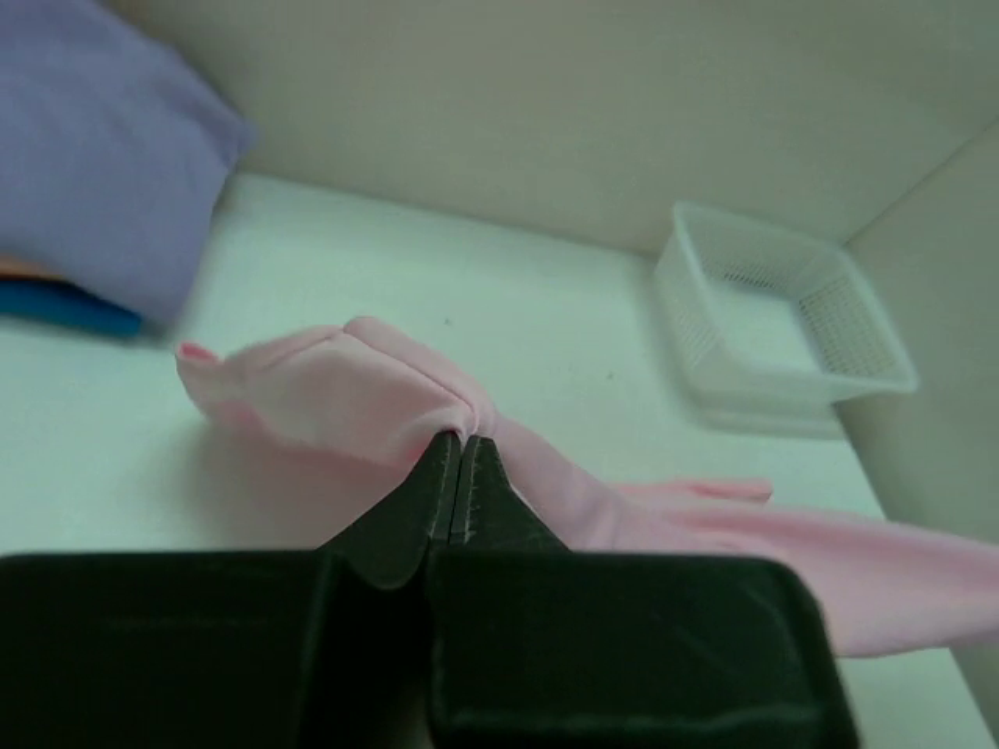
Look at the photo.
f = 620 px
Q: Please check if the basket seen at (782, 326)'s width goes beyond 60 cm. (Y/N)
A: N
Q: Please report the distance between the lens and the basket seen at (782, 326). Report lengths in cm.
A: About 92.2 cm
